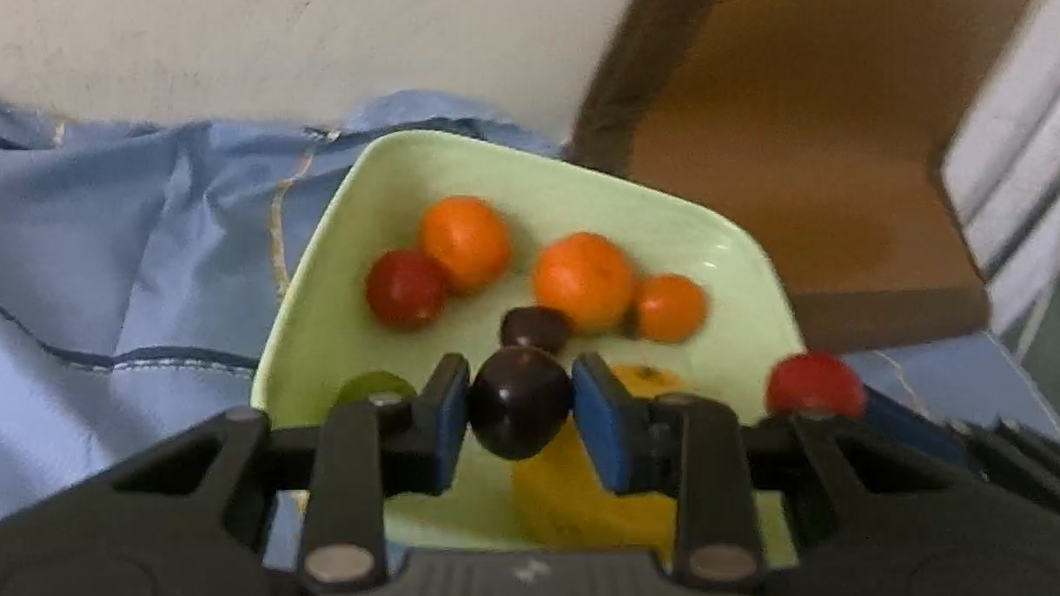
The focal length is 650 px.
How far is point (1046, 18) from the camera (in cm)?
41.0
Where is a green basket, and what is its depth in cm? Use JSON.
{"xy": [307, 309], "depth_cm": 17.9}
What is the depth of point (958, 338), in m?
0.372
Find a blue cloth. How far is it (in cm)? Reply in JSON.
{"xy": [37, 248], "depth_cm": 20.1}
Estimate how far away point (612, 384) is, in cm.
13.2
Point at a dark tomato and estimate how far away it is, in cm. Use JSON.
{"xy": [520, 402], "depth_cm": 14.3}
